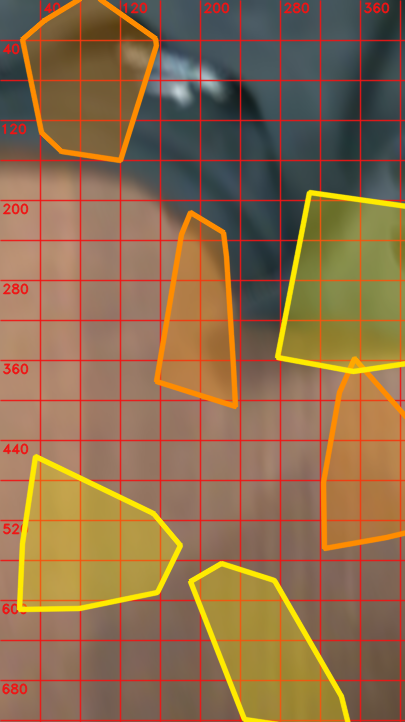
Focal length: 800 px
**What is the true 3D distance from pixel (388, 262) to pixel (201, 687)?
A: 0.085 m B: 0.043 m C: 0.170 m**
C

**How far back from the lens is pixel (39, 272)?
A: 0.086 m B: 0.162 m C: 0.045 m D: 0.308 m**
D

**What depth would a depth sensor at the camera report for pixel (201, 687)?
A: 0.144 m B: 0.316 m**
B

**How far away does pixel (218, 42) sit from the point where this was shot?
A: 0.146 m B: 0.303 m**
B

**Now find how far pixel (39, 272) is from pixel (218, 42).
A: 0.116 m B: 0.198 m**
A

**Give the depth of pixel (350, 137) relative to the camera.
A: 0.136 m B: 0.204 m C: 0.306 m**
C

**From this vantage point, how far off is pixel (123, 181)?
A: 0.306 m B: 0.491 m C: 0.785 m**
A

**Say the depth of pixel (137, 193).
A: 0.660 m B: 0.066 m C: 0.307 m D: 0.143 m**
C

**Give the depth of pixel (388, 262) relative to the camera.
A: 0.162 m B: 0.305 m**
B

